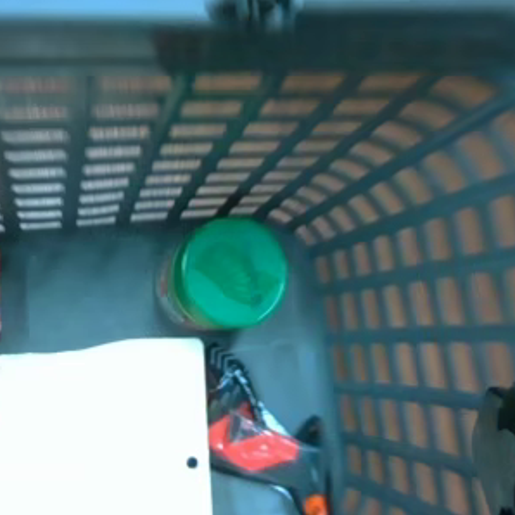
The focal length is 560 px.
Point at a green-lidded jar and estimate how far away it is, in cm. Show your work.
Location: (223, 272)
Edge pixels: (222, 220), (222, 329)
Size in pixels = 329 - 220 = 109 px
Actual size: about 6.4 cm
Depth = focal length * actual size / size in pixels = 560 * 6.4 / 109 = 32.9 cm
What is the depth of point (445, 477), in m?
0.307
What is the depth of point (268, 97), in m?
0.235
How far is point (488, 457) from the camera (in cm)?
9.2
